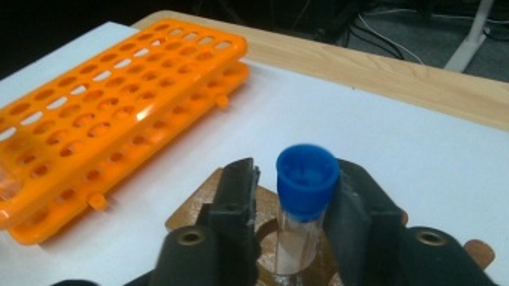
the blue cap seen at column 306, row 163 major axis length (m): 0.02
